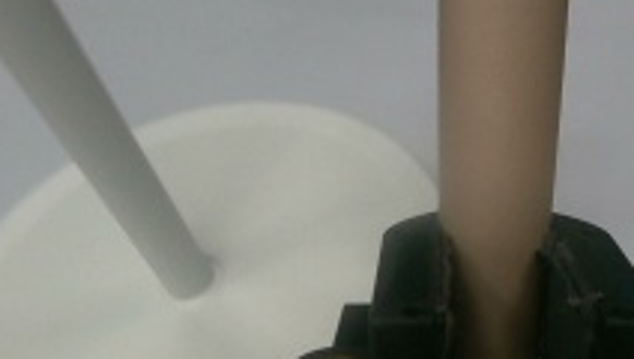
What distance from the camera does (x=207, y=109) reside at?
348 mm

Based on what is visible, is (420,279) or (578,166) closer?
(420,279)

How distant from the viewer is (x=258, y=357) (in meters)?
0.246

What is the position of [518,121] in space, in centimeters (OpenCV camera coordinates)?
(2.5, -0.7, 8.0)

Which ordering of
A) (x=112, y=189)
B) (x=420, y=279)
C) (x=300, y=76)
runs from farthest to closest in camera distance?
(x=300, y=76)
(x=112, y=189)
(x=420, y=279)

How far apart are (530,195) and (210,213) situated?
23.2 centimetres

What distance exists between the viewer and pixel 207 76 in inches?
15.18

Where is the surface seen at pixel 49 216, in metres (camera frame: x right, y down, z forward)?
(-0.117, 0.018, 0.311)

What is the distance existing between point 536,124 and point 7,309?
0.257 m

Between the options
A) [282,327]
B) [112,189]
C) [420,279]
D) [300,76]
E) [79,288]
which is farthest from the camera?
[300,76]

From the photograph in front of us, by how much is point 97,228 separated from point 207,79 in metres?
0.117

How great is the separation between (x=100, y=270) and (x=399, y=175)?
0.435 feet

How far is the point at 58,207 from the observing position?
31.4cm

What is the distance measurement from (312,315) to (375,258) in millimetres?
34

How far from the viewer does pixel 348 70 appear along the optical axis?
1.197 ft

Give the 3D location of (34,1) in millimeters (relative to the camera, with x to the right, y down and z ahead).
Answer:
(-67, -43, 176)

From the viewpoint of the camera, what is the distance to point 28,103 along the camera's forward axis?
401 millimetres

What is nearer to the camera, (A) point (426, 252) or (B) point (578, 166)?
(A) point (426, 252)

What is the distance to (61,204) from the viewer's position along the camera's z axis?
316 millimetres

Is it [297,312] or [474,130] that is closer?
[474,130]

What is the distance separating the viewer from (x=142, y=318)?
0.270 metres

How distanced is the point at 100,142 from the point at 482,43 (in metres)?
0.153

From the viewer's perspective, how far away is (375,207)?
0.915ft
